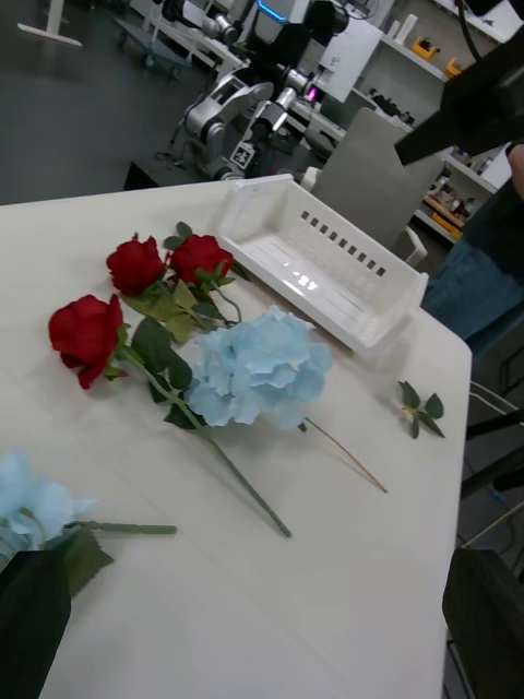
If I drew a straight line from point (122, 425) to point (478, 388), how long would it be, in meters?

2.965 meters

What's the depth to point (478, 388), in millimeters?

2892 millimeters

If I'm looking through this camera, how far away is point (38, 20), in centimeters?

373.4 centimeters

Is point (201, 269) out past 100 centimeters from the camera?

no

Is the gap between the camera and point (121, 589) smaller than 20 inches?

yes

